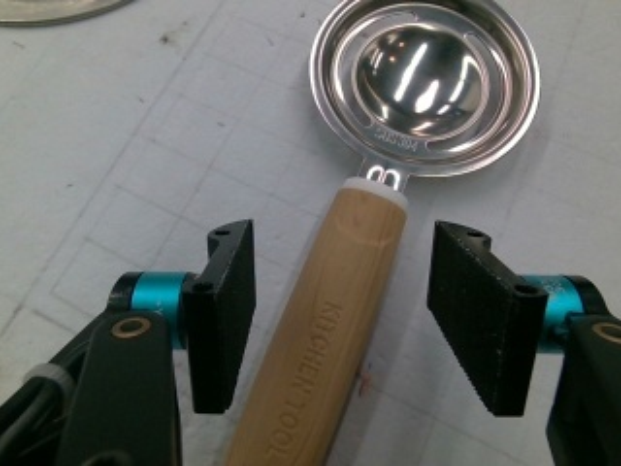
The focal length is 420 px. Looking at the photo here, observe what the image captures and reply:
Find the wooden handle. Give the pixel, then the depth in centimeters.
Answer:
(323, 331), 10.4 centimeters

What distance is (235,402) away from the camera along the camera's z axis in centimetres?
11.7

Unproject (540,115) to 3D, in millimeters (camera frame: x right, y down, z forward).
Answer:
(80, -41, 147)

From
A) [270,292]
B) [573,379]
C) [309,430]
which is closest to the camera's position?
[573,379]

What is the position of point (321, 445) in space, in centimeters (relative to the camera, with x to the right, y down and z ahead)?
(0.2, 5.1, 10.0)

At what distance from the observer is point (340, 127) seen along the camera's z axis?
13.3 centimetres

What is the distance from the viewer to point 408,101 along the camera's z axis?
13.7 cm

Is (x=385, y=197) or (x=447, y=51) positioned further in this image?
(x=447, y=51)

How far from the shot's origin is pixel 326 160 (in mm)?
142

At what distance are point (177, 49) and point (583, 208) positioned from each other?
0.500 feet

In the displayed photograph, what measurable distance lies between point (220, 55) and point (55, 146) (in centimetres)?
6.7

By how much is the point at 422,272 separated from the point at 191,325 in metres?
0.080

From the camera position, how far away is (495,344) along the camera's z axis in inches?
2.85

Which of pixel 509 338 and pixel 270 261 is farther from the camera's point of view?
pixel 270 261

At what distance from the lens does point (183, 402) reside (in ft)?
0.351

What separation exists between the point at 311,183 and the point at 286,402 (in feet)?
0.227

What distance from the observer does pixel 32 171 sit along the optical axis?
141 millimetres

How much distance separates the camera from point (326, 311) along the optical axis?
105 mm
